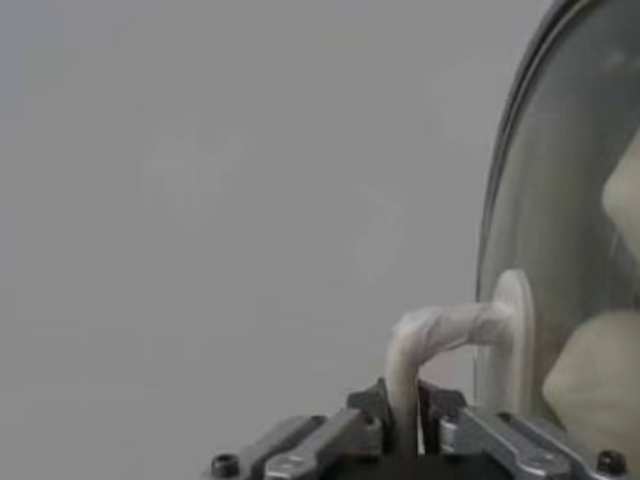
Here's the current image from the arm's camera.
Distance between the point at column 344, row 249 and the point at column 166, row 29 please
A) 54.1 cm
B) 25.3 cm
B
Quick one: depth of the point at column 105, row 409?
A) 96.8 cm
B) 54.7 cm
B
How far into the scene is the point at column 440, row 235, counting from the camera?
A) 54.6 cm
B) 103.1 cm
A
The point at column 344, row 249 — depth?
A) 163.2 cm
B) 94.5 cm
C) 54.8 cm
C
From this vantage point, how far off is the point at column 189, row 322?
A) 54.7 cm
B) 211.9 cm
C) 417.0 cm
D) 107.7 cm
A
